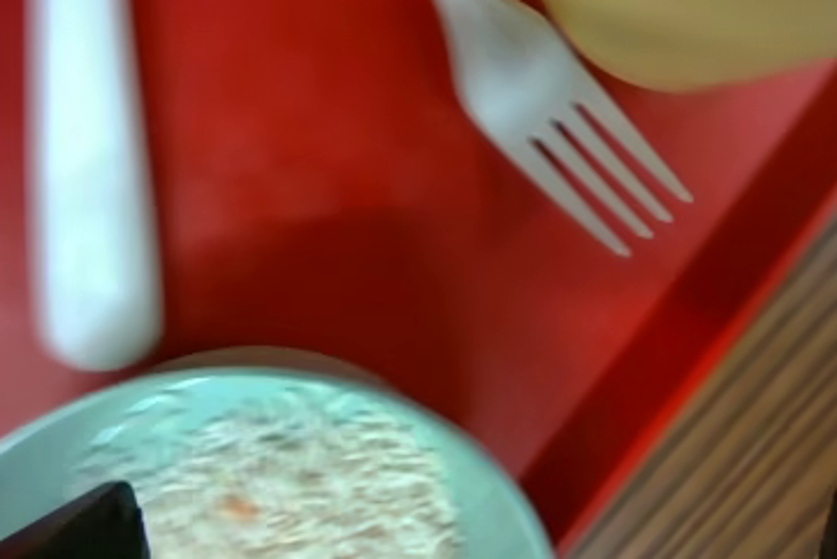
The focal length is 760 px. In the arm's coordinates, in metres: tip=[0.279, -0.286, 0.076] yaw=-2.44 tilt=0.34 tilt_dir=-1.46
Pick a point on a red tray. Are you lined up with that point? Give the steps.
Red tray: at (367, 249)
Spot straight below the gripper: (418, 336)
Offset right in the image: about -0.012 m
Offset up in the image: about 0.020 m
Image right, in the arm's axes = (cos(yaw), sin(yaw)) = (cos(-2.44), sin(-2.44)) = (-0.764, -0.645)
Image up, in the arm's axes = (-sin(yaw), cos(yaw)) = (0.645, -0.764)
Move = offset right * image right + offset up * image up = -0.012 * (-0.764, -0.645) + 0.020 * (0.645, -0.764) = (0.022, -0.008) m
Goal = tip + move = (0.279, -0.286) + (0.022, -0.008) = (0.301, -0.294) m
Distance to move = sqrt(0.022^2 + (-0.008)^2) = 0.023 m
Lined up (within 0.02 m)? 0.023 >= 0.02, so no
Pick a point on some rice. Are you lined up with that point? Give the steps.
Rice: at (300, 520)
Spot straight below the gripper: (418, 336)
Offset right in the image: about -0.028 m
Offset up in the image: about -0.039 m
Image right, in the arm's axes = (cos(yaw), sin(yaw)) = (cos(-2.44), sin(-2.44)) = (-0.764, -0.645)
Image up, in the arm's axes = (-sin(yaw), cos(yaw)) = (0.645, -0.764)
Move = offset right * image right + offset up * image up = -0.028 * (-0.764, -0.645) + (-0.039) * (0.645, -0.764) = (-0.004, 0.048) m
Goal = tip + move = (0.279, -0.286) + (-0.004, 0.048) = (0.275, -0.238) m
Distance to move = sqrt((-0.004)^2 + 0.048^2) = 0.048 m
Lined up (within 0.02 m)? 0.048 >= 0.02, so no
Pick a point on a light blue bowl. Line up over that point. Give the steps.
Light blue bowl: at (8, 485)
Spot straight below the gripper: (418, 336)
Offset right in the image: about -0.080 m
Offset up in the image: about -0.019 m
Image right, in the arm's axes = (cos(yaw), sin(yaw)) = (cos(-2.44), sin(-2.44)) = (-0.764, -0.645)
Image up, in the arm's axes = (-sin(yaw), cos(yaw)) = (0.645, -0.764)
Move = offset right * image right + offset up * image up = -0.080 * (-0.764, -0.645) + (-0.019) * (0.645, -0.764) = (0.049, 0.066) m
Goal = tip + move = (0.279, -0.286) + (0.049, 0.066) = (0.328, -0.220) m
Distance to move = sqrt(0.049^2 + 0.066^2) = 0.082 m
Lined up already (within 0.02 m)? 0.082 >= 0.02, so no
